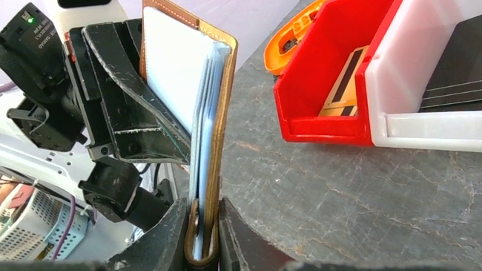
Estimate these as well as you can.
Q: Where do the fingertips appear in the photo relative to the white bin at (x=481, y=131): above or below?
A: Below.
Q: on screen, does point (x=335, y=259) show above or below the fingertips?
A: Below.
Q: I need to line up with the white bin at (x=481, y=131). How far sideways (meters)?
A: 0.190 meters right.
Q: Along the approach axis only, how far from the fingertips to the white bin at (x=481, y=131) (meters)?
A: 0.075 meters.
